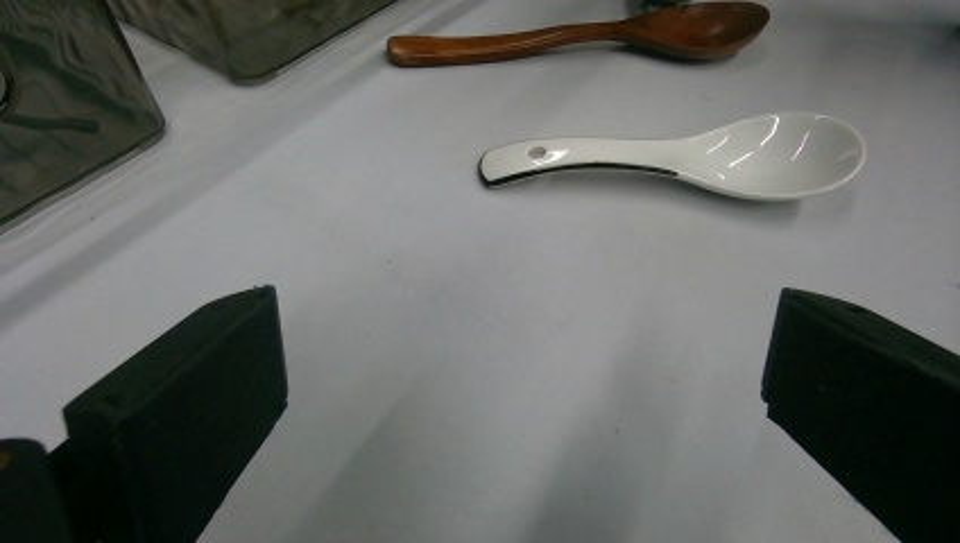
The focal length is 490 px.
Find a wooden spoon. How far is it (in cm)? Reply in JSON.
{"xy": [691, 30], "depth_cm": 22.6}
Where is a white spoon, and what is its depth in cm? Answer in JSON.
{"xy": [782, 154], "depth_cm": 18.1}
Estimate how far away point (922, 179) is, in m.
0.20
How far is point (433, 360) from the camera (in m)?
0.14
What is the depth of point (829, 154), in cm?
17.6
